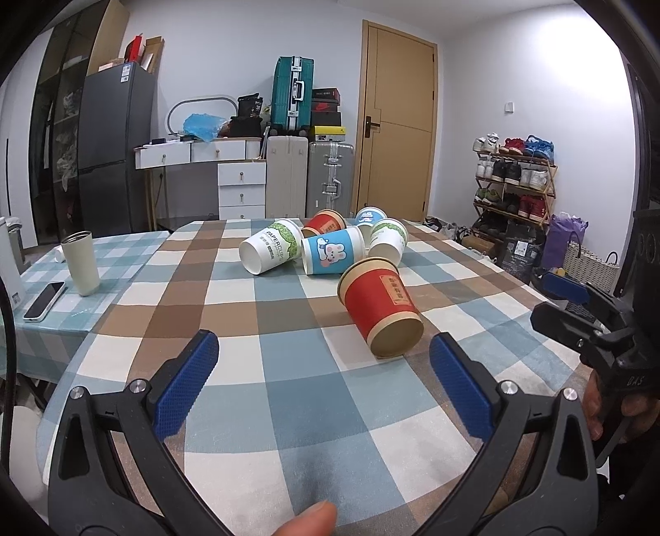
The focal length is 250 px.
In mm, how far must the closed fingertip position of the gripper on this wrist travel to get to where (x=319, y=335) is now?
131

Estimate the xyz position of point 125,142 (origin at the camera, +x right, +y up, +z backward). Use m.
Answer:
(-1.408, 0.831, -1.247)

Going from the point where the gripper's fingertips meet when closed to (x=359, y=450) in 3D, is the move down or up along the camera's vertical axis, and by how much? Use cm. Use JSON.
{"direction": "down", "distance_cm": 9.6}

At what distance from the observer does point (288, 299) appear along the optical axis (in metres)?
0.316

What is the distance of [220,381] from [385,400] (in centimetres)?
13.7

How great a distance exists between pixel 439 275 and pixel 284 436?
362 millimetres

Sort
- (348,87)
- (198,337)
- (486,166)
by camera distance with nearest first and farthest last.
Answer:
(198,337)
(486,166)
(348,87)

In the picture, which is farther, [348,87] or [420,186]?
[420,186]

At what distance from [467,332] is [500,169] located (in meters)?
1.812

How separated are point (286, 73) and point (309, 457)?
2028mm

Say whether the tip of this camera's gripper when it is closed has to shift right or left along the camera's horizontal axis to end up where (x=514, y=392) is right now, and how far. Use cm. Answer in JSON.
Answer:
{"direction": "right", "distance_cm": 6.6}

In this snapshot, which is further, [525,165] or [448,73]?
[448,73]

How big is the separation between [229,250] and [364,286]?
12.07 inches

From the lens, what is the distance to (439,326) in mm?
273

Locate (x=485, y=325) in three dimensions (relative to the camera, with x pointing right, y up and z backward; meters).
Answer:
(0.210, -0.086, -0.272)

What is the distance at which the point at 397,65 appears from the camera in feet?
6.641

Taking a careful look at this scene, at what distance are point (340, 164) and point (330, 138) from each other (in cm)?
24.9

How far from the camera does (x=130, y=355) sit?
0.183 metres

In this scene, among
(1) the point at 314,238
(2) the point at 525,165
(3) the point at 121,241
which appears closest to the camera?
(1) the point at 314,238

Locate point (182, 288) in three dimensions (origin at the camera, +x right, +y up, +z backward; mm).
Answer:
(-195, -42, -312)

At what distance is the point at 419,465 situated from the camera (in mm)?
120

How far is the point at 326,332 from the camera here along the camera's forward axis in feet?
0.850

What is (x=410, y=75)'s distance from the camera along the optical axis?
2099 millimetres

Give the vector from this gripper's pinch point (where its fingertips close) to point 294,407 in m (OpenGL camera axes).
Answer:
(-0.022, -0.079, -0.038)

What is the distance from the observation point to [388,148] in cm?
237.9

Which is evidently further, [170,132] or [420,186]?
[420,186]

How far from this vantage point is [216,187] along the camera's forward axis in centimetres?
198.2
